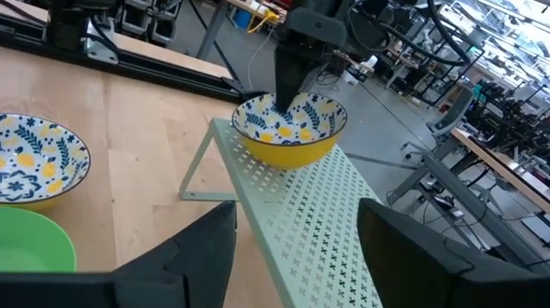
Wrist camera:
Moving forward 20 cm along where it's aimed, does the hand stay short of the plain green mini bowl at column 17, row 242? (Y/N) N
Does the plain green mini bowl at column 17, row 242 appear on the left or right relative to the tool tip? left
lateral delta fingertips to the patterned bowl at column 27, row 161
[cm] 27.2 cm to the left
how far away is the patterned bowl at column 27, row 161 from the camera in this shot
[cm] 32.9 cm
